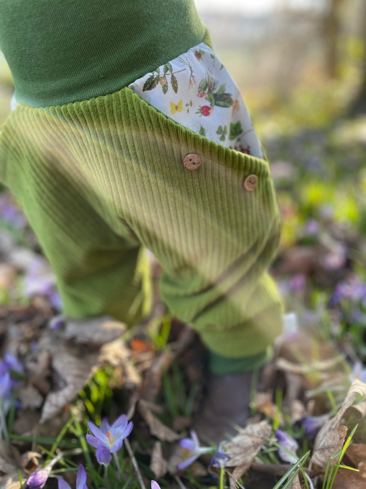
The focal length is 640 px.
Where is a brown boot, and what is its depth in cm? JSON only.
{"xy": [224, 406], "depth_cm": 64.9}
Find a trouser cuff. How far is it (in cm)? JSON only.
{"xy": [238, 363], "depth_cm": 65.7}
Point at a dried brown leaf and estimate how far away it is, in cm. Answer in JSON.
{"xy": [67, 379], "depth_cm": 60.3}
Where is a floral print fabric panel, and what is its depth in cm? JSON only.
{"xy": [201, 99], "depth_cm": 51.1}
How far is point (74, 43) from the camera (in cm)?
48.3
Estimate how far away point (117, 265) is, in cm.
64.2
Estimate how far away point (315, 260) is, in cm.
83.8
